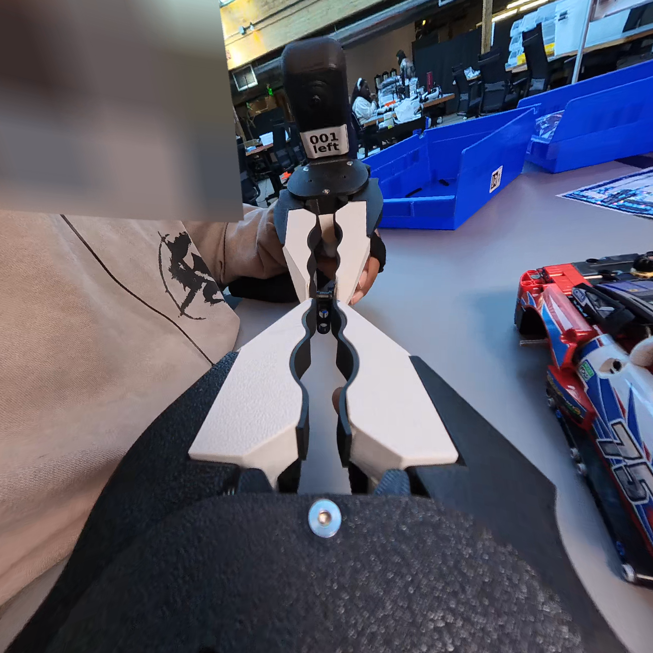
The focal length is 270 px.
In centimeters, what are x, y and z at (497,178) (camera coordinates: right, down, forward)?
(27.5, -23.9, 44.1)

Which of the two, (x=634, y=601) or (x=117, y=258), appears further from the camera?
(x=117, y=258)

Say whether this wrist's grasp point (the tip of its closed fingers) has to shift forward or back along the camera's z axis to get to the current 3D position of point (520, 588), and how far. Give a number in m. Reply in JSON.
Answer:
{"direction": "back", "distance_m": 0.111}

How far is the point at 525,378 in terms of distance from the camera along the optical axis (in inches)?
7.43

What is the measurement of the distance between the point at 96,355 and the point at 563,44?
4869mm

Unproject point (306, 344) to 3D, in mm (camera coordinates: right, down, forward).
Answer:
(-7, 7, 102)

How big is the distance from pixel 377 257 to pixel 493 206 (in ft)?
1.04

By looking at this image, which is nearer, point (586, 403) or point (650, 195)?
point (586, 403)

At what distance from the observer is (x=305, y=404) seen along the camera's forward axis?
0.253ft

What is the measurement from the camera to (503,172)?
1.490 ft

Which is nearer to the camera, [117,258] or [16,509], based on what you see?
[16,509]

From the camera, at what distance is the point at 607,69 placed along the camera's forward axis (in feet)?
7.88

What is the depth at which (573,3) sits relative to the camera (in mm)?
2746

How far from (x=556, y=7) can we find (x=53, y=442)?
5.16 metres

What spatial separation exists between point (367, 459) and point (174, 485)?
0.147 ft

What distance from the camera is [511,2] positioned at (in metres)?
4.91

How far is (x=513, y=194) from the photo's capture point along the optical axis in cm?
45.0

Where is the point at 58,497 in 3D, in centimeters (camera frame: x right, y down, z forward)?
(-16.4, 10.5, 16.8)

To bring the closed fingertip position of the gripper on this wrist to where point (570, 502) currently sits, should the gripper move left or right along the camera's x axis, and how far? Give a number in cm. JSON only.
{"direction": "right", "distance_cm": 11.7}

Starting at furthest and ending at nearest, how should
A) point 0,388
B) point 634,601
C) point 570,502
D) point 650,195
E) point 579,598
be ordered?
1. point 650,195
2. point 0,388
3. point 570,502
4. point 634,601
5. point 579,598

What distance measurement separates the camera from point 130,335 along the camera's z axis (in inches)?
9.13

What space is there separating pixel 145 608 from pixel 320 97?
0.853 feet

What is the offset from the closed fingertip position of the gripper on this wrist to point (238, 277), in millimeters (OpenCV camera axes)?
(-137, -63, 276)

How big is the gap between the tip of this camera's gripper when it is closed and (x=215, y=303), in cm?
22.3

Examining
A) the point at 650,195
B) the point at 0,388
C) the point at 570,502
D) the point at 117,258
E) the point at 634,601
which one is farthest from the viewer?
the point at 650,195

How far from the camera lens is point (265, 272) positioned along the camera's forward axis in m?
0.39

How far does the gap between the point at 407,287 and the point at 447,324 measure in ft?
0.27
